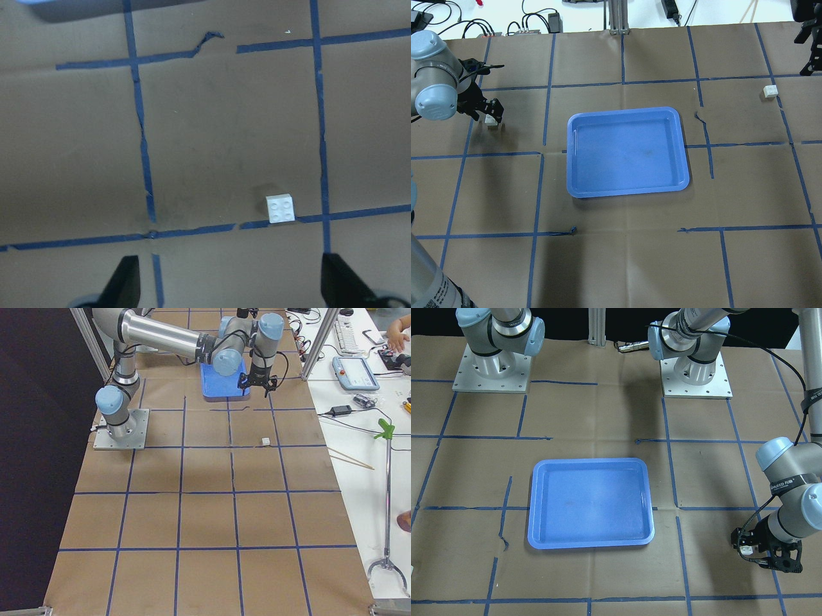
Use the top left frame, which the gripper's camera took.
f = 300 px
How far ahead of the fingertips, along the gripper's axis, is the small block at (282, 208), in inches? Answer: about 8.7 in
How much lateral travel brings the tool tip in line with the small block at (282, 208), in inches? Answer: 3.3 in to the right
